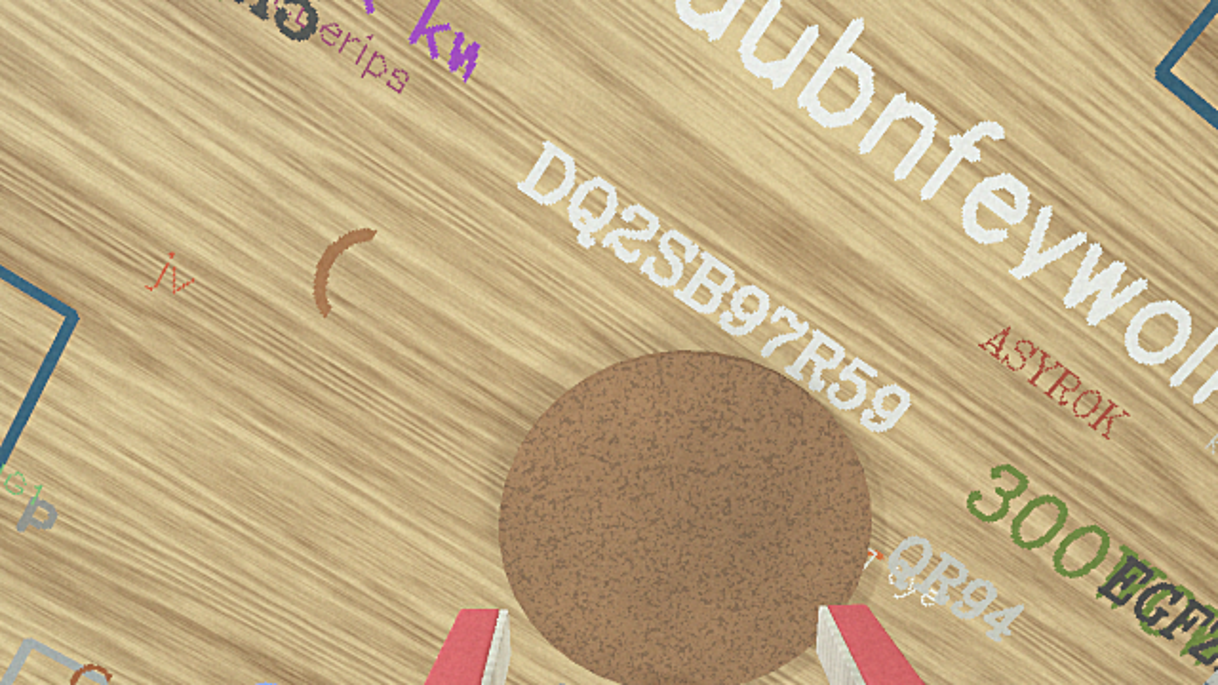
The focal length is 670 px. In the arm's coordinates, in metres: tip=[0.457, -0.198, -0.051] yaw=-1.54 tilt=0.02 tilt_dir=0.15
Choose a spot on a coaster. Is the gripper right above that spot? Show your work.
Coaster: at (684, 520)
Going straight down, the gripper lands at: (654, 554)
Error right in the image ≈ 0.007 m
Error up in the image ≈ 0.009 m
Image right, in the arm's axes = (cos(yaw), sin(yaw)) = (cos(-1.54), sin(-1.54)) = (0.031, -1.000)
Image up, in the arm's axes = (-sin(yaw), cos(yaw)) = (1.000, 0.031)
Move = error right × image right + error up × image up = 0.007 × (0.031, -1.000) + 0.009 × (1.000, 0.031) = (0.009, -0.007) m
Target = tip + move = (0.457, -0.198) + (0.009, -0.007) = (0.466, -0.205) m
Distance to move = √(0.009² + (-0.007)²) = 0.011 m
Lined up (within 0.02 m)? 0.011 < 0.02, so yes
